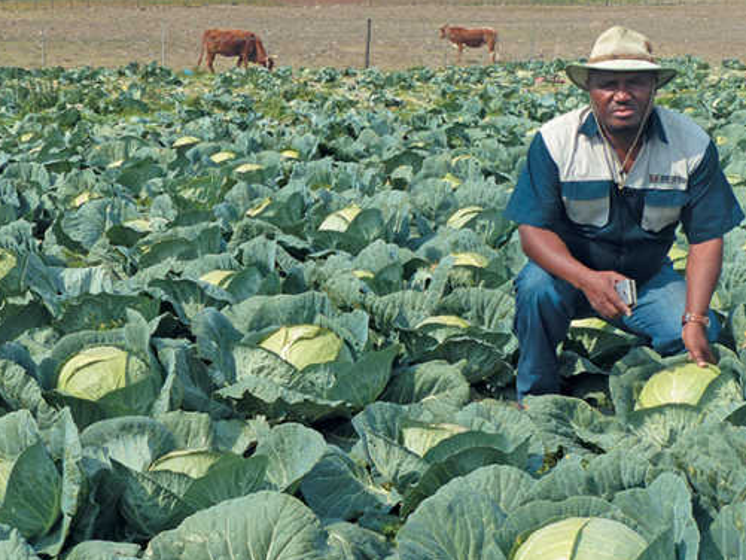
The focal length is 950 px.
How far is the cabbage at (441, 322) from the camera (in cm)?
460.9
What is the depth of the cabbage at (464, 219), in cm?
641.4
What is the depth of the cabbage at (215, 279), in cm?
501.2
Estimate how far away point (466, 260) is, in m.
5.41
